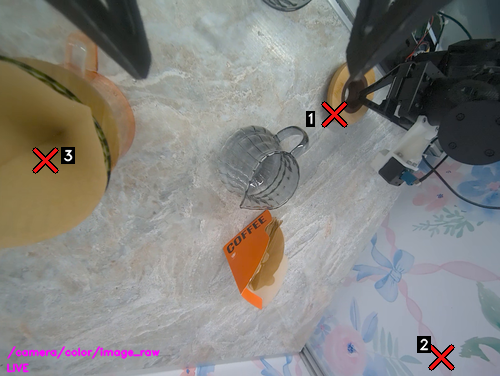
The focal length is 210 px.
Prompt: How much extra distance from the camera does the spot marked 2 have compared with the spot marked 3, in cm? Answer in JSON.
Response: {"answer_cm": 34.5}

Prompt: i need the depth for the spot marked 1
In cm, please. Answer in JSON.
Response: {"answer_cm": 37.0}

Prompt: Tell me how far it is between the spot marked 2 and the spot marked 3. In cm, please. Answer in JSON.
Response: {"answer_cm": 79.9}

